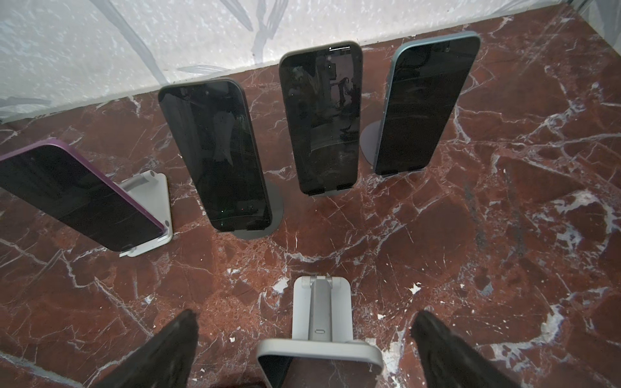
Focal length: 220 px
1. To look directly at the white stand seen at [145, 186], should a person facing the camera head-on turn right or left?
right
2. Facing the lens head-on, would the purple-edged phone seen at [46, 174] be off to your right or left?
right
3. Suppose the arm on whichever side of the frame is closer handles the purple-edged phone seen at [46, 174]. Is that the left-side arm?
yes
